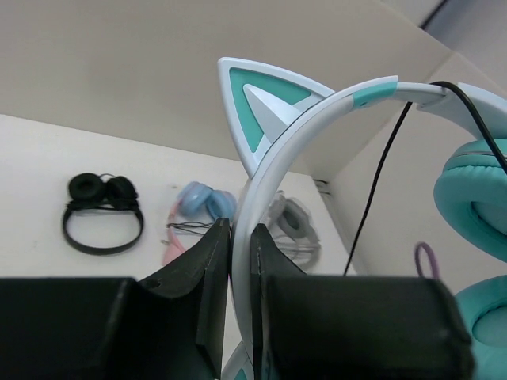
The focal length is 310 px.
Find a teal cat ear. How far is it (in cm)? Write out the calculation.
Position in the image: (264, 96)
Edge pixels: (219, 63), (286, 129)
Size in pixels = sqrt((286 - 219)**2 + (129 - 63)**2) = 94 px
Real size ~ 3.9 cm
Depth = focal length * real size / size in pixels = 310 * 3.9 / 94 = 12.9 cm
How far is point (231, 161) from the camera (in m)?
0.962
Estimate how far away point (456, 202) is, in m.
0.160
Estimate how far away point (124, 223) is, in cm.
65.3
